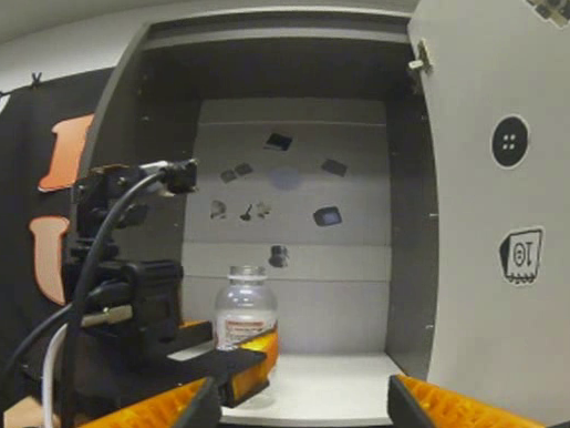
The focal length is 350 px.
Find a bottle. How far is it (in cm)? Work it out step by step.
Pixel: (246, 304)
Edge pixels: (215, 307), (276, 307)
Apparent size = 276 - 215 = 61 px
True size ≈ 6.5 cm
Distance from the camera = focal length * true size / apparent size = 350 * 6.5 / 61 = 37.3 cm
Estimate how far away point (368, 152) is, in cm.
66.9
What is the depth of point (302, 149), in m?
0.674
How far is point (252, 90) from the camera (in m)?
0.629
